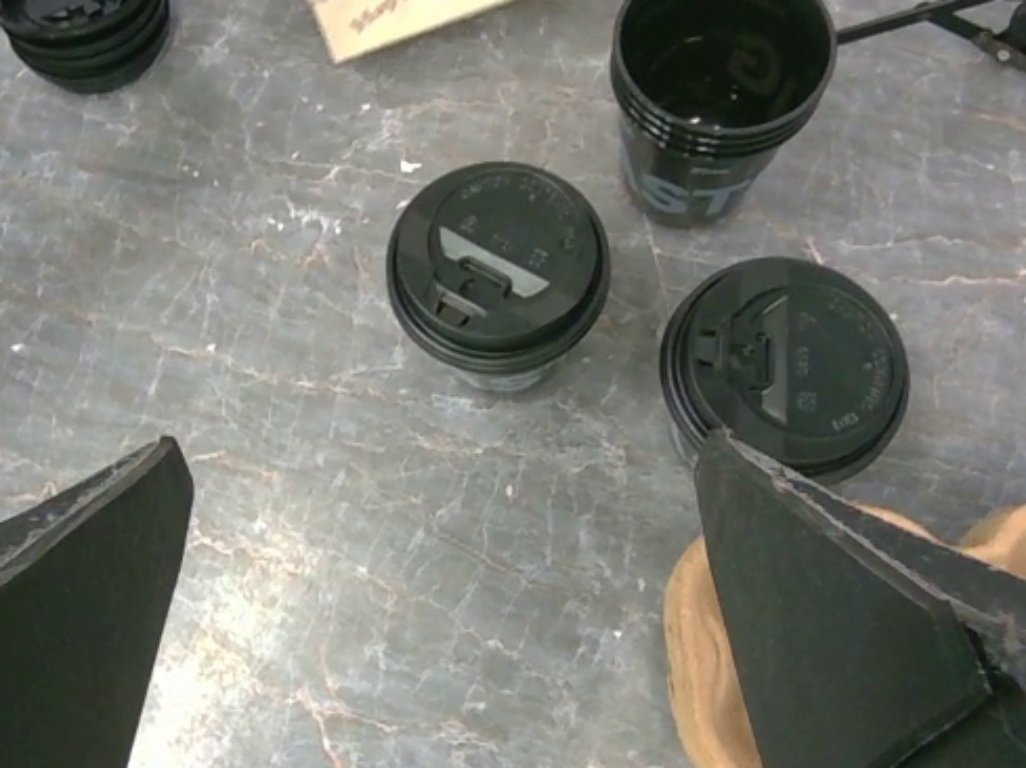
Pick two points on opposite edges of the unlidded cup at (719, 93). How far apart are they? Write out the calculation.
Real span: about 9.0 cm
Endpoints: (621, 11), (781, 144)
Span in the image = sqrt((781 - 621)^2 + (144 - 11)^2) = 208 px
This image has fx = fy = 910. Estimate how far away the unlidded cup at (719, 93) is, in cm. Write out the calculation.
Depth = focal length * real span / span in the image = 910 * 9.0 / 208 = 39.4 cm
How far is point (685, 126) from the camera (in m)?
0.36
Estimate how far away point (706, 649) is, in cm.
32.1
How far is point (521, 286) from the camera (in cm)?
35.4
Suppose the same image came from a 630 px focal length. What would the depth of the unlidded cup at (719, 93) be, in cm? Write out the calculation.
Depth = focal length * real span / span in the image = 630 * 9.0 / 208 = 27.3 cm
